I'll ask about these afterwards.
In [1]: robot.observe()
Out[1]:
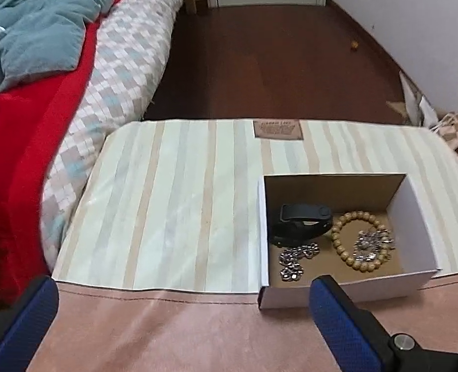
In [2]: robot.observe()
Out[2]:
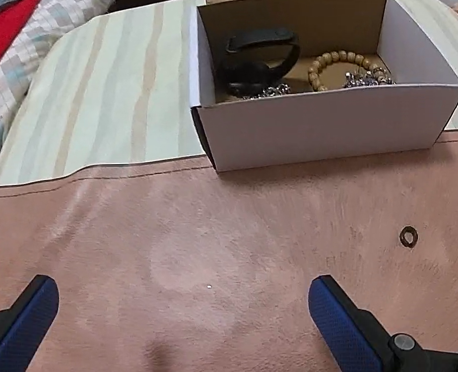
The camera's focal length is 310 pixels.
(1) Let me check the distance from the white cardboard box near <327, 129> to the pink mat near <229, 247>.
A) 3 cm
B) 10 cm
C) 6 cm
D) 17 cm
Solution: B
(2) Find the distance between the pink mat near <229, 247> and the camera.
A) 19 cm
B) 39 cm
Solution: A
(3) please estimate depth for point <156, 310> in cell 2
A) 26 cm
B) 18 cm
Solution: B
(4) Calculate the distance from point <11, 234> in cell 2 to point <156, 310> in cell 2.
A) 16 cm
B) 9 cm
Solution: A
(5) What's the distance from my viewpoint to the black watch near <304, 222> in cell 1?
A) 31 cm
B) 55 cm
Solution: A
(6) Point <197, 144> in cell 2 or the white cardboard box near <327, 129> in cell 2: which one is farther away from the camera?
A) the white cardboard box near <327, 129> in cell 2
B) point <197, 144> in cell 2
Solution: B
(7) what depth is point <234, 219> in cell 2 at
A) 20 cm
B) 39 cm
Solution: A
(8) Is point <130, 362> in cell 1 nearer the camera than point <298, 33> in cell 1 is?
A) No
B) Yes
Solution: B
